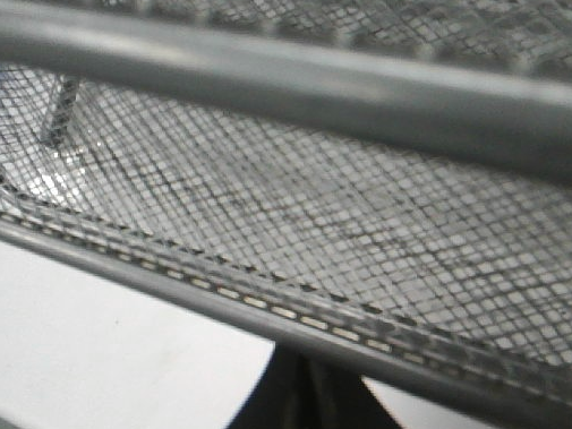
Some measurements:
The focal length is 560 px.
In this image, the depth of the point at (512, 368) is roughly 13.0 centimetres.
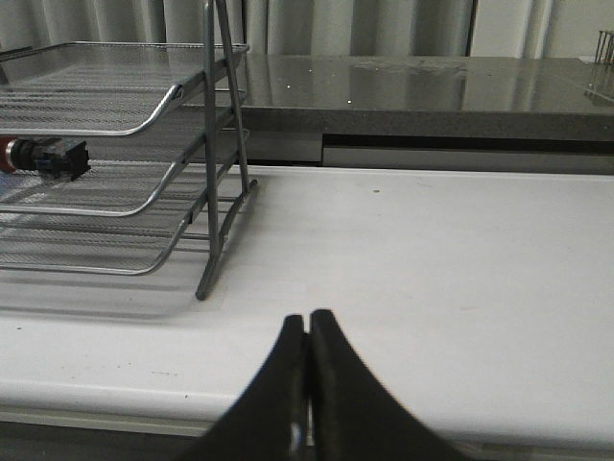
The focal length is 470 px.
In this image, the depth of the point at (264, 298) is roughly 44.8 centimetres.
